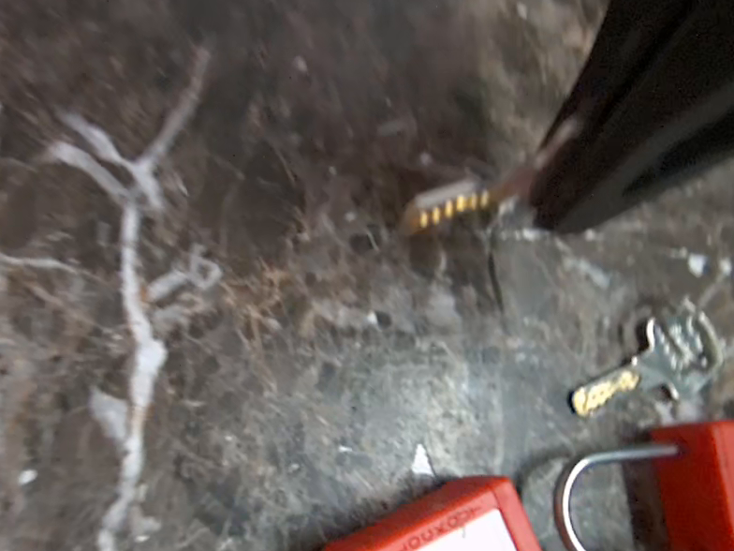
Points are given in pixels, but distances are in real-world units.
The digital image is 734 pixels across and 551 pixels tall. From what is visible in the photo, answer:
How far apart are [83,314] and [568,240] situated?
145 mm

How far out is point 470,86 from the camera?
0.216 metres

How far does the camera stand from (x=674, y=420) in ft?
0.697

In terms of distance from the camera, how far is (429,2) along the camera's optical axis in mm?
218

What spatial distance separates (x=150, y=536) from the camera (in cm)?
14.1

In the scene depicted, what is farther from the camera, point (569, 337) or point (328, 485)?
point (569, 337)

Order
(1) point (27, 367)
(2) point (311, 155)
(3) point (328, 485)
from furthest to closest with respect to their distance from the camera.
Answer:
(2) point (311, 155) > (3) point (328, 485) > (1) point (27, 367)

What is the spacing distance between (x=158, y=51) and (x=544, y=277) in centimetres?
12.8

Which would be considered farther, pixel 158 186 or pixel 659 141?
pixel 158 186

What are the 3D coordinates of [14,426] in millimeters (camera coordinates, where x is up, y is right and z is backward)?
(-33, -84, -134)

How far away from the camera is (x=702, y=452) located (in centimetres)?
19.1

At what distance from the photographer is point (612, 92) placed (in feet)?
0.481

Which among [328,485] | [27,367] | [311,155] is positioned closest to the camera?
[27,367]

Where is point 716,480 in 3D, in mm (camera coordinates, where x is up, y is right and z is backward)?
(-51, 86, -188)

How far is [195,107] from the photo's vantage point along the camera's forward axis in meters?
0.176

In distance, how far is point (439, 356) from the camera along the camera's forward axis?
0.612 ft

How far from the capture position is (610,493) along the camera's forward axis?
19.7 cm

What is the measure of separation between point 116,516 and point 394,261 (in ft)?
0.330

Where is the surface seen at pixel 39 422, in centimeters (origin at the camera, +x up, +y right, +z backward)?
(-3.3, -7.9, -13.7)

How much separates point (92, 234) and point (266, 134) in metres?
0.057

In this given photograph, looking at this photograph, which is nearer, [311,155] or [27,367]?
[27,367]

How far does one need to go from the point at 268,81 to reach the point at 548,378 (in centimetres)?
11.3

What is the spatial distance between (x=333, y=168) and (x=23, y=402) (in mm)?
105
